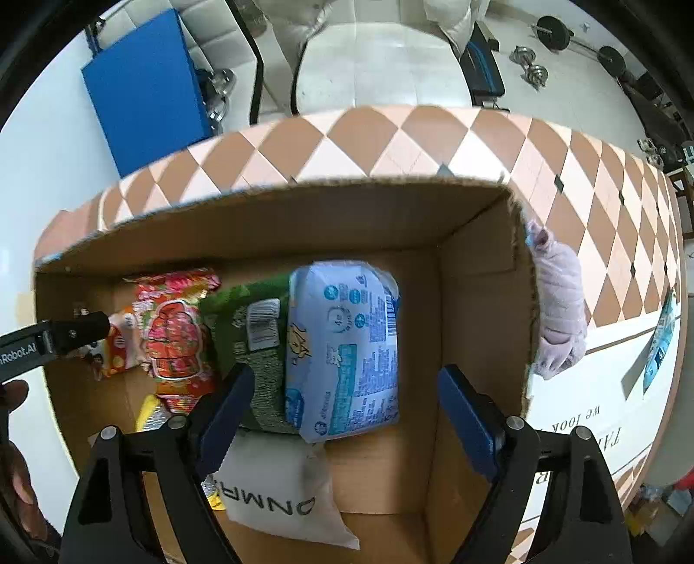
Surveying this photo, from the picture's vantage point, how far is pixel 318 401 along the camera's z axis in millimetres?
128

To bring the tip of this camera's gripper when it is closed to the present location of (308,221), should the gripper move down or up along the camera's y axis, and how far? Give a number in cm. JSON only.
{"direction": "up", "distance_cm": 6.8}

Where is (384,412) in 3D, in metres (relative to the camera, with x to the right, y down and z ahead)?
(0.023, 0.070, 0.146)

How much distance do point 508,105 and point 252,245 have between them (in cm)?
133.4

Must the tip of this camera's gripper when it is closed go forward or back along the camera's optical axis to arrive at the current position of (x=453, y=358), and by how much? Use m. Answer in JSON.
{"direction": "forward", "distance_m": 0.025}

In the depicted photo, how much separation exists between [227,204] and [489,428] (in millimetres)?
117

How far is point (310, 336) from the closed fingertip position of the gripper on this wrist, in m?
0.024

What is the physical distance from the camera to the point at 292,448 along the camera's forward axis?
15.4 centimetres

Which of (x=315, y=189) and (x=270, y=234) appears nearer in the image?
(x=315, y=189)

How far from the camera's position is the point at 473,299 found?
121 mm

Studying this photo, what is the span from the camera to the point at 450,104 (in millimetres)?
463

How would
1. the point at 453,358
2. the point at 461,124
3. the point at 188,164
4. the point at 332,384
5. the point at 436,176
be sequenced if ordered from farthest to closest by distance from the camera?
the point at 188,164, the point at 461,124, the point at 453,358, the point at 332,384, the point at 436,176

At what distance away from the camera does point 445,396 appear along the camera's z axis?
0.099 meters

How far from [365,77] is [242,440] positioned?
0.704 meters

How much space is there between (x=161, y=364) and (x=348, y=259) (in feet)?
0.526

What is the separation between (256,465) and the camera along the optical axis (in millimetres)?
147

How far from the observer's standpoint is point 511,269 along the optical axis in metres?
0.082

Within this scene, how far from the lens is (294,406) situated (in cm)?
13.8

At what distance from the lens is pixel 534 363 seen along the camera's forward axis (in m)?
0.071

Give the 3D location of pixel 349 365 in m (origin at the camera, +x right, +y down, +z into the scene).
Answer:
(0.002, 0.035, 0.128)

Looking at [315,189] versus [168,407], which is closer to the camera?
[315,189]

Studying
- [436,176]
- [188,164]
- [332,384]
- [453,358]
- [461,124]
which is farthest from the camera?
[188,164]

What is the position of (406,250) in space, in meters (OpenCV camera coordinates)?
(0.042, -0.030, 0.178)

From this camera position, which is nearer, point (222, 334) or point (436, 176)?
point (436, 176)

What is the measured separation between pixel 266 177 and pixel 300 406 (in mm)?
171

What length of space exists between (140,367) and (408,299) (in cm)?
26.4

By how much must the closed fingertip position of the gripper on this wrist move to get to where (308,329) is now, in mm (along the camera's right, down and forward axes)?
(-19, -19, 1)
